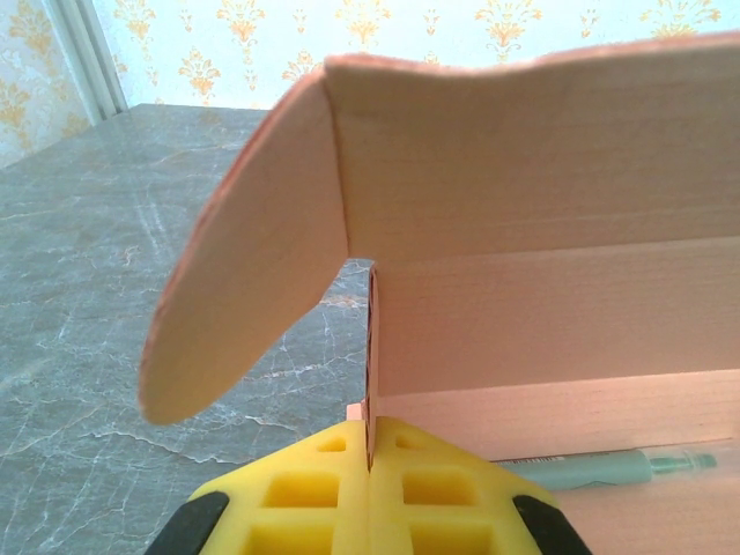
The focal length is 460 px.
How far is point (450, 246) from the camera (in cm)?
7.5
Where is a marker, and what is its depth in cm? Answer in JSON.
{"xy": [561, 473], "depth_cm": 15.5}
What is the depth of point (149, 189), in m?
0.383
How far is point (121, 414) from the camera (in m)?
0.202
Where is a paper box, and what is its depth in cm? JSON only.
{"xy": [540, 207], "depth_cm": 6.8}
